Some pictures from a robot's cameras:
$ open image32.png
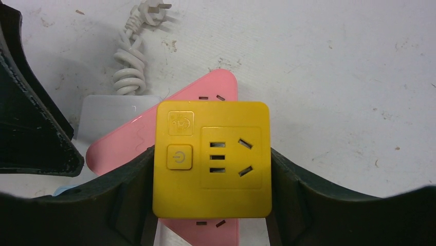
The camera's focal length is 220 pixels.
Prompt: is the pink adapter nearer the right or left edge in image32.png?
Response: left

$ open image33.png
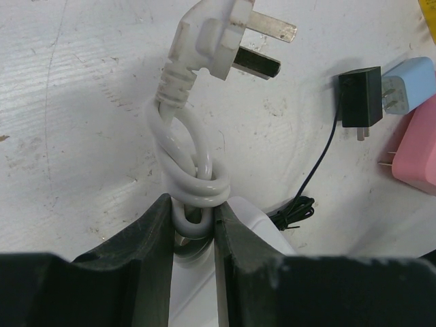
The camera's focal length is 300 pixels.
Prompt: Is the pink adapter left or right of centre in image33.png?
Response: right

